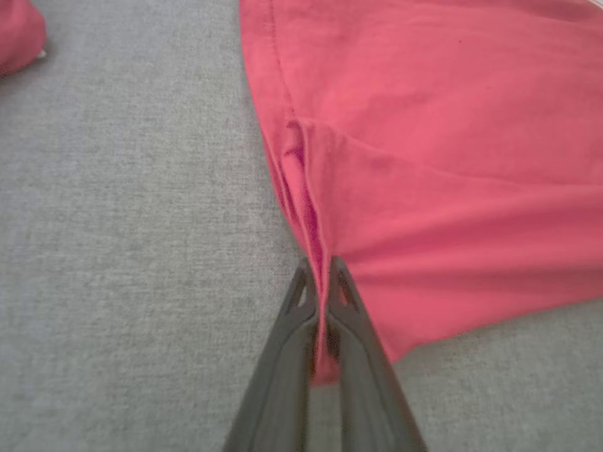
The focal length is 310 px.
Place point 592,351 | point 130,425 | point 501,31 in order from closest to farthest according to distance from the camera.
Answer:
point 130,425
point 592,351
point 501,31

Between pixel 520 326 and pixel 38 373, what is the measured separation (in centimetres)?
16.8

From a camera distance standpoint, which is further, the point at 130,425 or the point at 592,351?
the point at 592,351

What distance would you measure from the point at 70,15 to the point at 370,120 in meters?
0.16

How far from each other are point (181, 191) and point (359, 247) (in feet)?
0.23

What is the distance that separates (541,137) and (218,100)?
163 millimetres

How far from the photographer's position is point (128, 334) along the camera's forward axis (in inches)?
3.88

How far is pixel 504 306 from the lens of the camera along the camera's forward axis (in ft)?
0.37

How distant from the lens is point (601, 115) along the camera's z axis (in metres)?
0.17

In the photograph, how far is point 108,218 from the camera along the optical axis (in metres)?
0.11

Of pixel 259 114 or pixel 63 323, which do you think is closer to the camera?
pixel 63 323

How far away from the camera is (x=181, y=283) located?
0.348 ft

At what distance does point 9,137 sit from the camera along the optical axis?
0.12 metres

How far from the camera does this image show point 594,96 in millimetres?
174

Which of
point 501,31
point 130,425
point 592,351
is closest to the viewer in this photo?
point 130,425

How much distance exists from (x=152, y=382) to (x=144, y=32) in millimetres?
161

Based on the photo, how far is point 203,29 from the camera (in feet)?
0.54

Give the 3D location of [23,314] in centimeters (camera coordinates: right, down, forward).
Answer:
(-8.8, 2.8, 9.8)

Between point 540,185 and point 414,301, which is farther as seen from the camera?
point 540,185

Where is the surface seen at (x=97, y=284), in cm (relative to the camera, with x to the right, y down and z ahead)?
(-6.7, 2.0, 10.4)

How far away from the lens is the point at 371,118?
5.67 inches

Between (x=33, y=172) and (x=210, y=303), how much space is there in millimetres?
84

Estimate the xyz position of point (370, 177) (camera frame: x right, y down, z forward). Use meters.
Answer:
(0.028, -0.020, 0.126)
